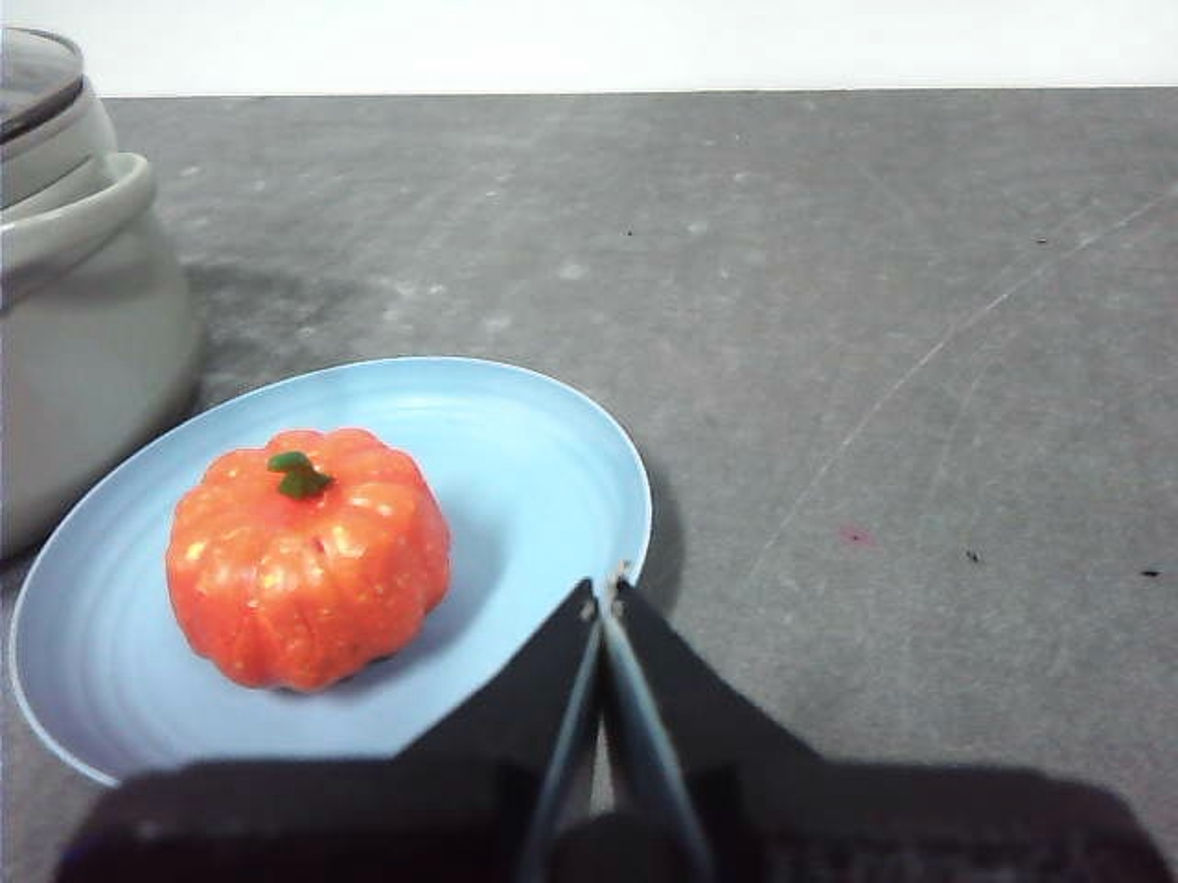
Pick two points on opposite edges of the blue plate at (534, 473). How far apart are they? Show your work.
Actual span ≈ 19.6 cm
Edge pixels: (60, 755), (562, 385)
Apparent span = √((562 - 60)² + (755 - 385)²) = 624 px
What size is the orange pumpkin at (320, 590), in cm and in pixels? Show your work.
Actual span ≈ 7.4 cm
Edge pixels: (250, 449), (360, 668)
Apparent span = √((360 - 250)² + (668 - 449)²) = 245 px
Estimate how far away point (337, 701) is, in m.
0.25
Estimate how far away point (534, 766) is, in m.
0.07
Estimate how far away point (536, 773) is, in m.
0.07
